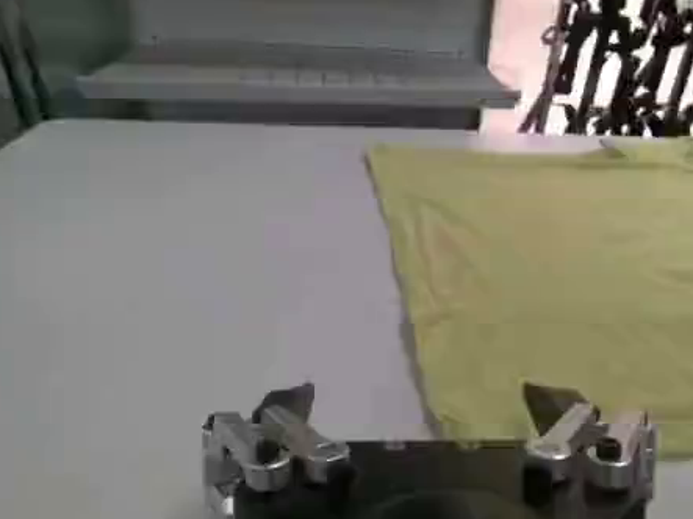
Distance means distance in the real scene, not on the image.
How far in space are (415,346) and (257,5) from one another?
1.27m

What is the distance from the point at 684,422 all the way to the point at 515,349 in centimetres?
9.3

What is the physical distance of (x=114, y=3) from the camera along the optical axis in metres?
1.29

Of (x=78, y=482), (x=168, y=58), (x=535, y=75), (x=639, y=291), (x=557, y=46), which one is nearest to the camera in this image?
(x=78, y=482)

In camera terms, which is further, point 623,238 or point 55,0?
point 55,0

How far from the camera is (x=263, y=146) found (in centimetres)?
57.9

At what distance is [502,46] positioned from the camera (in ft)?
4.74

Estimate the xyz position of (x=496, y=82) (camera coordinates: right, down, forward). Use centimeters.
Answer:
(35.0, -41.2, 117.6)

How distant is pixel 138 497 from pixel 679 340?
12.24 inches

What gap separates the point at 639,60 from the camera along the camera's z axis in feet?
3.60

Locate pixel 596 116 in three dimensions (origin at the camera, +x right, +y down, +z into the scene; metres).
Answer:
(0.615, -0.351, 1.218)

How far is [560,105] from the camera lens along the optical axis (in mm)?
1421

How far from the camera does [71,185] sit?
0.48 meters

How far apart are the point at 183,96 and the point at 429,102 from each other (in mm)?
508

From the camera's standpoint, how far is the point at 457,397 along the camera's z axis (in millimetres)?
262

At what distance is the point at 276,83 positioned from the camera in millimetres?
1102

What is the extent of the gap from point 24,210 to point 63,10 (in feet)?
2.65

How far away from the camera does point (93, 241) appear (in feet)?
1.29

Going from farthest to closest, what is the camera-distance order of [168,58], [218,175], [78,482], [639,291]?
1. [168,58]
2. [218,175]
3. [639,291]
4. [78,482]

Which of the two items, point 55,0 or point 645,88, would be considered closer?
point 55,0

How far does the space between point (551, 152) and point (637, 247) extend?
22.7cm

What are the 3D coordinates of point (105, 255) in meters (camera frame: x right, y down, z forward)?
(-0.167, -0.003, 0.375)

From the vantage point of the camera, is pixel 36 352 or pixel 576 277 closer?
pixel 36 352
